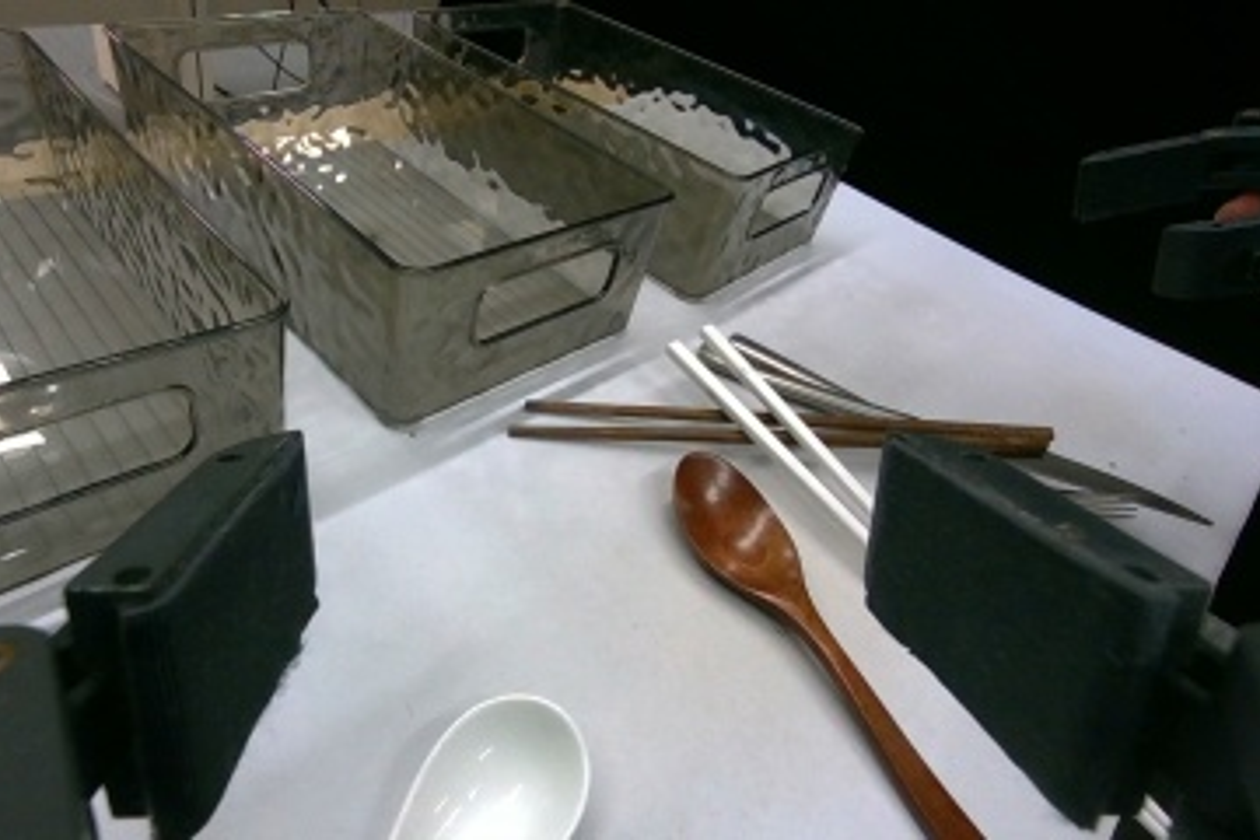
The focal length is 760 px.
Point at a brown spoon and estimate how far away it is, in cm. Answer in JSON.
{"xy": [740, 540], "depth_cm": 27.7}
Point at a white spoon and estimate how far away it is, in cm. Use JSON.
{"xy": [498, 789], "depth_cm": 20.2}
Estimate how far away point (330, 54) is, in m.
0.468
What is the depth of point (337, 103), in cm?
48.8
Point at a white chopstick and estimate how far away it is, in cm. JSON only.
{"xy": [736, 411], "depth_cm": 34.0}
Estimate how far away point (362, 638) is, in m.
0.241
